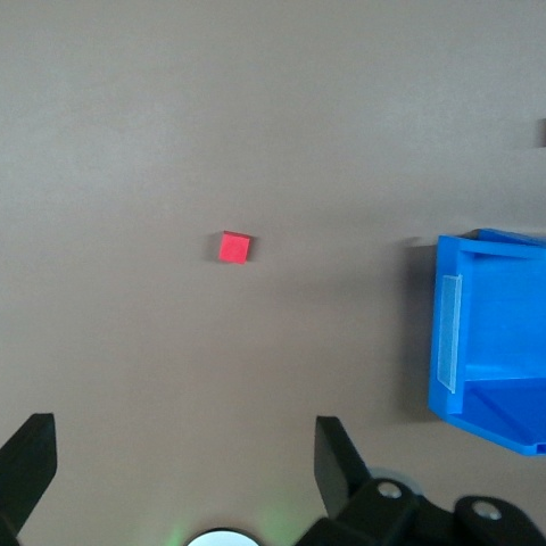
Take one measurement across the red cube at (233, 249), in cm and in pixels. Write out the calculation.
Physical span ≈ 3.7 cm
Opposite edges: (231, 261), (237, 233)
Apparent span = √((237 − 231)² + (261 − 233)²) = 29 px
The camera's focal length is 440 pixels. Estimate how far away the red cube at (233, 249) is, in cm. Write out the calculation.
Distance = focal length × physical span / apparent span = 440 × 3.7 / 29 = 56.1 cm
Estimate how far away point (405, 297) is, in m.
0.61
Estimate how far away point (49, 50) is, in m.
0.56
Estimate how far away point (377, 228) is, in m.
0.59
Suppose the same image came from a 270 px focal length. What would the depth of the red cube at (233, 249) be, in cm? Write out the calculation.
Distance = focal length × physical span / apparent span = 270 × 3.7 / 29 = 34.4 cm
